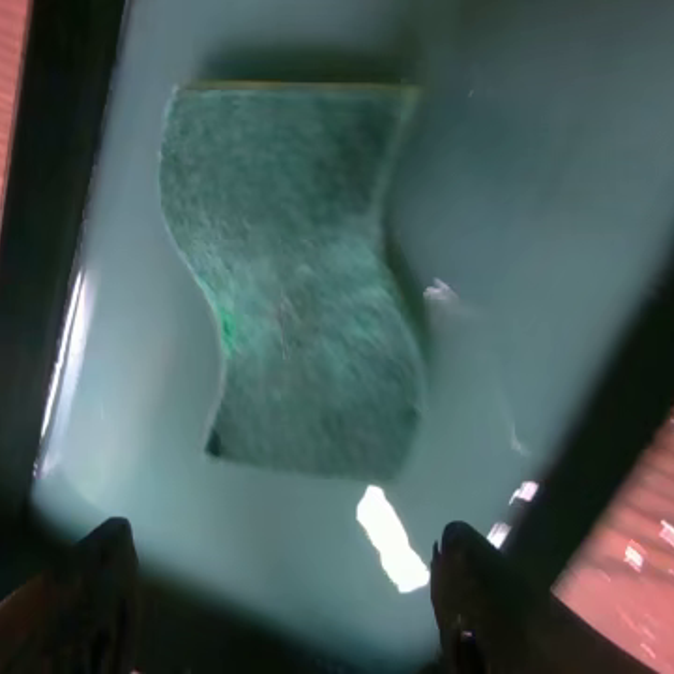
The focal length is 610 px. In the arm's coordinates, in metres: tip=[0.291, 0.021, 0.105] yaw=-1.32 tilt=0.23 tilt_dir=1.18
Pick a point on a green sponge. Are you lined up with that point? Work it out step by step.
Green sponge: at (300, 279)
Going straight down, the gripper lands at: (338, 360)
Error right in the image: about -0.012 m
Error up in the image: about 0.024 m
Image right, in the arm's axes = (cos(yaw), sin(yaw)) = (cos(-1.32), sin(-1.32)) = (0.248, -0.969)
Image up, in the arm's axes = (-sin(yaw), cos(yaw)) = (0.969, 0.248)
Move = error right * image right + error up * image up = -0.012 * (0.248, -0.969) + 0.024 * (0.969, 0.248) = (0.020, 0.018) m
Goal = tip + move = (0.291, 0.021) + (0.020, 0.018) = (0.311, 0.039) m
Length of the move = sqrt(0.020^2 + 0.018^2) = 0.027 m
Lined up (within 0.02 m)? 0.027 >= 0.02, so no
